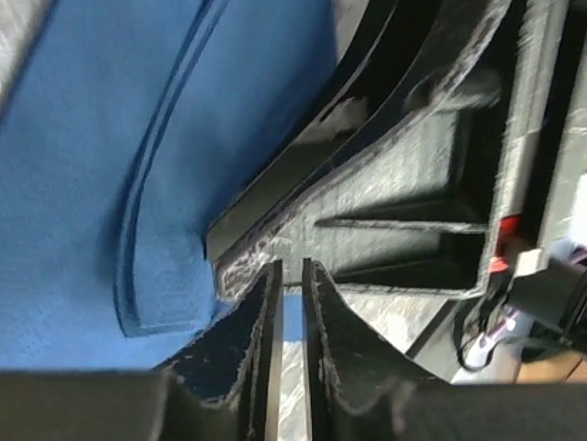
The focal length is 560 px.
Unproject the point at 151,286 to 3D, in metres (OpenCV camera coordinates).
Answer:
(-0.045, 0.021, 0.180)

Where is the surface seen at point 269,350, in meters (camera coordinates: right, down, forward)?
(-0.005, 0.026, 0.111)

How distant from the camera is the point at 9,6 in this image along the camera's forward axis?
4.53 inches

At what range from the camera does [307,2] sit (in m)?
0.179

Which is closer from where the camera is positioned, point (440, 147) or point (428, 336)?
point (440, 147)

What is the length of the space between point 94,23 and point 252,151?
72 millimetres

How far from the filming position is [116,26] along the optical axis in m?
0.135

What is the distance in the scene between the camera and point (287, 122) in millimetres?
196

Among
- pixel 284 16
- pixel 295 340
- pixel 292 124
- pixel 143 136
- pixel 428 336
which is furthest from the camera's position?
pixel 428 336

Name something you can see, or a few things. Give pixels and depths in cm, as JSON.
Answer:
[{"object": "napkin", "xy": [76, 144], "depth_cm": 13.9}]

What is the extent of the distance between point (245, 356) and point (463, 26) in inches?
3.81

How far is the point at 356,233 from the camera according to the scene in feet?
0.541

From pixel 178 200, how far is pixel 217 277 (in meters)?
0.029

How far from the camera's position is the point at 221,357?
3.45 inches

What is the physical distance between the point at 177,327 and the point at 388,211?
0.284ft

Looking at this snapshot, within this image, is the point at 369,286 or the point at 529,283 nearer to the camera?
the point at 369,286

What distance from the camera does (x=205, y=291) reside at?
20.1cm

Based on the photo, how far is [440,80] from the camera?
0.138 m
